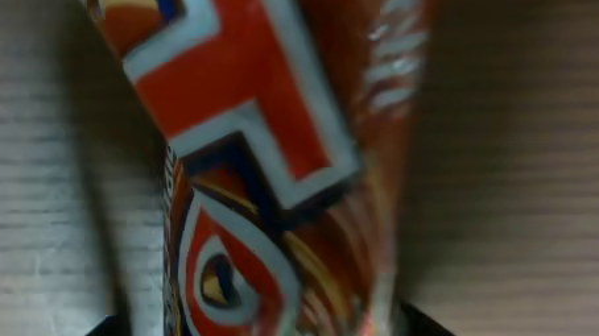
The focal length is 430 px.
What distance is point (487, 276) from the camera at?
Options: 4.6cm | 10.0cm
10.0cm
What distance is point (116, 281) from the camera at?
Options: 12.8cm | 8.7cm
8.7cm
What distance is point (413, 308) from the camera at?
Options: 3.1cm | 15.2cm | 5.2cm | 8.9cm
8.9cm
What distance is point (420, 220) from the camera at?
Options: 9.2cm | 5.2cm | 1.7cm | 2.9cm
9.2cm
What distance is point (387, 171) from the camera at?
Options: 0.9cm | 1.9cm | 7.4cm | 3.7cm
7.4cm
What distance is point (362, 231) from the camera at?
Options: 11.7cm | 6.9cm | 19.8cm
6.9cm
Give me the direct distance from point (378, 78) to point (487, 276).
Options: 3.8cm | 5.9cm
5.9cm
